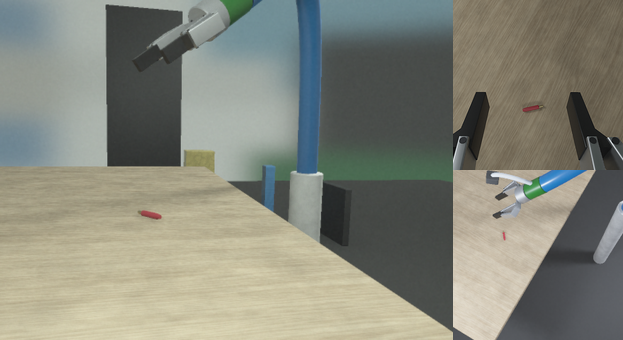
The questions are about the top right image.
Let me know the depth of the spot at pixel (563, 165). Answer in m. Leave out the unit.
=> 0.358
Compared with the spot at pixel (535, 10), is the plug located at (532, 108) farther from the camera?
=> No
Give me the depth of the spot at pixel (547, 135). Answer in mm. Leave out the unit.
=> 369
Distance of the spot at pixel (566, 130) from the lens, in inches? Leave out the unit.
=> 14.6
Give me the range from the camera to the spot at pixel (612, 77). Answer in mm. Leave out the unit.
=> 397
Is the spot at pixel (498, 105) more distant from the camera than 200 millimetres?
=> Yes
